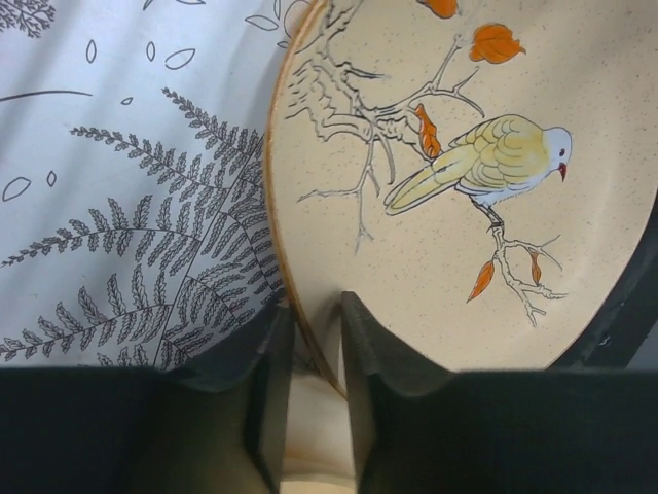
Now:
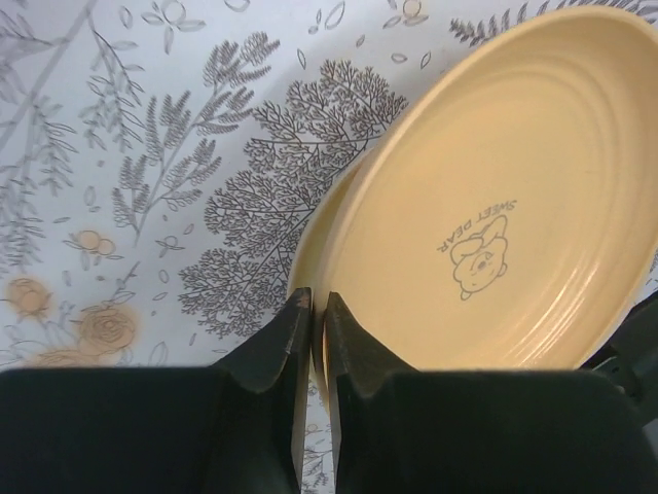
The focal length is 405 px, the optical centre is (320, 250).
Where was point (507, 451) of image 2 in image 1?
on the gripper
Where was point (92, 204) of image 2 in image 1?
out of view
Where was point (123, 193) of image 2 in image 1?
out of view
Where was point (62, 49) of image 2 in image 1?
out of view
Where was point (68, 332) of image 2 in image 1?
out of view
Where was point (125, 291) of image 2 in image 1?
out of view
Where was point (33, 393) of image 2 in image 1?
on the gripper
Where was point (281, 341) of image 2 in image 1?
on the gripper
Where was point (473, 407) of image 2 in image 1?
on the gripper
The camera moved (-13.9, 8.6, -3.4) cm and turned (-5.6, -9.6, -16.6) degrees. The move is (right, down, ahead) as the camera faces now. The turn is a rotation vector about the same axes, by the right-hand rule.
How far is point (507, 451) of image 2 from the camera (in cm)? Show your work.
Same point in image 1: it moves with the camera, so can't triangulate
Depth ≈ 3.0 cm
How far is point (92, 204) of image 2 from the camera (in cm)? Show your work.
Same point in image 1: out of view, so can't triangulate
Depth ≈ 17.9 cm
